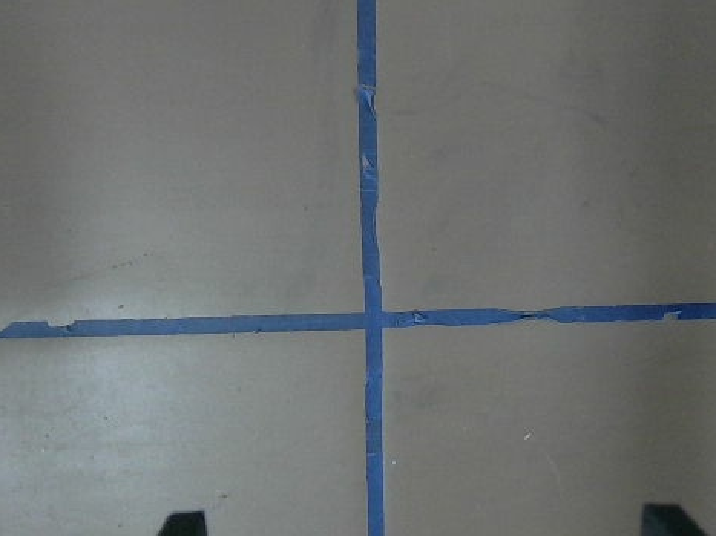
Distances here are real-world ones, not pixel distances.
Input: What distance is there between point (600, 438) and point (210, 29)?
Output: 333 millimeters
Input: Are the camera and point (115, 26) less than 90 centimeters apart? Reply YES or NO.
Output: YES
